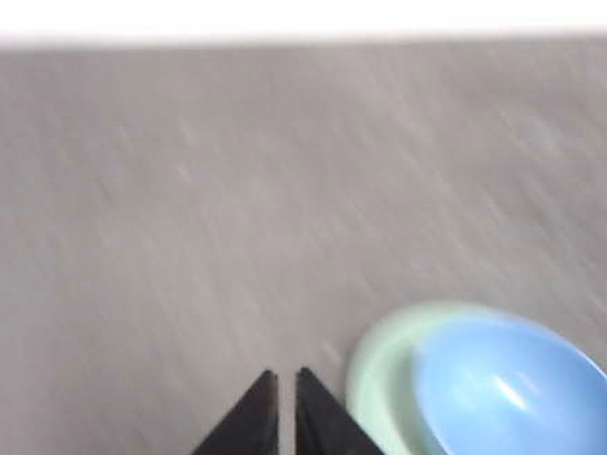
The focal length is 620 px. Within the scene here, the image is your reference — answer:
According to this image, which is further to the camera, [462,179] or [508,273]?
[462,179]

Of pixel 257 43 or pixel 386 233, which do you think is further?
pixel 257 43

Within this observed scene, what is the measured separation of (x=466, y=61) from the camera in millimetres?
865

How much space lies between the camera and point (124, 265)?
50.6cm

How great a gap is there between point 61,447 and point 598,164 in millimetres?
625

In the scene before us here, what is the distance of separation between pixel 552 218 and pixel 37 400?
497 millimetres

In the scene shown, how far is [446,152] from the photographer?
2.290 ft

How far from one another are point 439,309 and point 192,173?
0.267 metres

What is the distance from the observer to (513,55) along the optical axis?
90.1cm

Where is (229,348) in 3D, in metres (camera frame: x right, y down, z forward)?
(-0.055, 0.090, 0.461)

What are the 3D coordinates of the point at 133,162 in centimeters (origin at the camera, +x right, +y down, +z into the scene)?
(-16.7, -6.4, 61.0)

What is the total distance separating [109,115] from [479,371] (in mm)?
450

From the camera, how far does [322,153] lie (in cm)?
66.3

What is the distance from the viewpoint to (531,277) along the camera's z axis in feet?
1.858

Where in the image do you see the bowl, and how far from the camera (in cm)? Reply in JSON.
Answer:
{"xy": [526, 423], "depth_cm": 44.2}

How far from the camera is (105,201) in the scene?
56.1 centimetres

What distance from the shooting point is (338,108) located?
73.3cm
